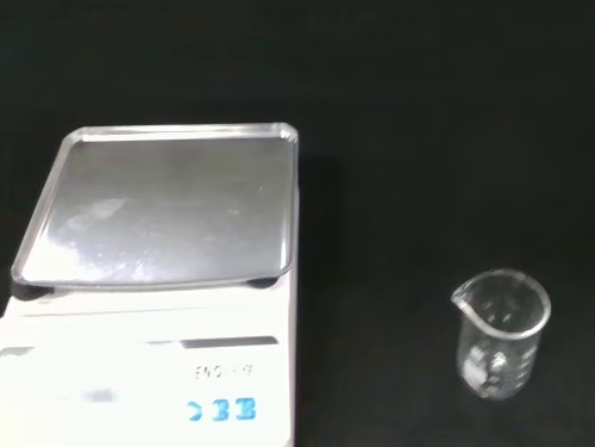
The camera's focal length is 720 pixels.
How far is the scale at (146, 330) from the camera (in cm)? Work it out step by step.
Physical size ~ 18.1 cm
Opposite edges: (14, 285), (295, 285)
Apparent size = 295 - 14 = 281 px
Distance from the camera = focal length * physical size / apparent size = 720 * 18.1 / 281 = 46.4 cm
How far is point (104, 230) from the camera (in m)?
0.510
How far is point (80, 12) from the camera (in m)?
0.854
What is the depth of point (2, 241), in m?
0.596
